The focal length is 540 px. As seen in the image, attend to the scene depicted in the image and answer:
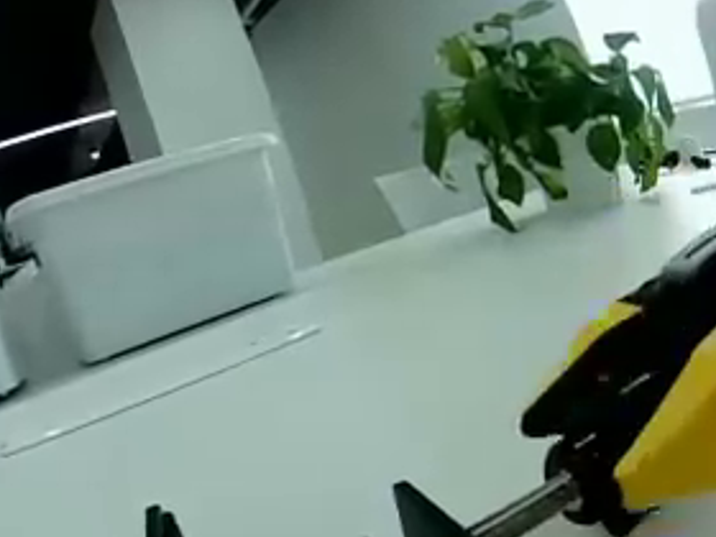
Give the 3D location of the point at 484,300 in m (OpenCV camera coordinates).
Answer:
(0.105, 0.024, 0.438)

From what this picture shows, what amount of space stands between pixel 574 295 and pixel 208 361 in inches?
12.87

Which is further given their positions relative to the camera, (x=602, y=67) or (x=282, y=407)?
(x=602, y=67)

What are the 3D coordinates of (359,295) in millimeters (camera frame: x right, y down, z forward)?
(2, 30, 619)

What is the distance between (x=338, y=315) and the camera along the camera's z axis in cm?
53.7

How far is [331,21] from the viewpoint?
3381 mm

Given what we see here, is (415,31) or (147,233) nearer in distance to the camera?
(147,233)

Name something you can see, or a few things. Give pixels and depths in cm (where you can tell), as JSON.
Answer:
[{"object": "thin strip", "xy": [149, 392]}, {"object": "potted plant", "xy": [533, 103], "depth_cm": 69.7}, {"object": "metal screw rod", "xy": [520, 520], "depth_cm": 11.0}]

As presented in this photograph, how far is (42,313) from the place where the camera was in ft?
2.186

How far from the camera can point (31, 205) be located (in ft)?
1.965

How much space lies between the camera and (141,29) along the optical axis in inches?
102.09

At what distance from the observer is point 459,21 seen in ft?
8.735

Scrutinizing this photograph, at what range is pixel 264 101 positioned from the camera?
2940 millimetres

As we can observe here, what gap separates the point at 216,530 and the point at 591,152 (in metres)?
0.684

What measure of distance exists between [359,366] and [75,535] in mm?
207

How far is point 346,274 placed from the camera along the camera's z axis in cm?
81.0

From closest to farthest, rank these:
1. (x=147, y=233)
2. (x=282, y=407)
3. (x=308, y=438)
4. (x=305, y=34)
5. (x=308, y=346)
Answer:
(x=308, y=438) < (x=282, y=407) < (x=308, y=346) < (x=147, y=233) < (x=305, y=34)

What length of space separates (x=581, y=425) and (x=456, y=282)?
42.2 centimetres
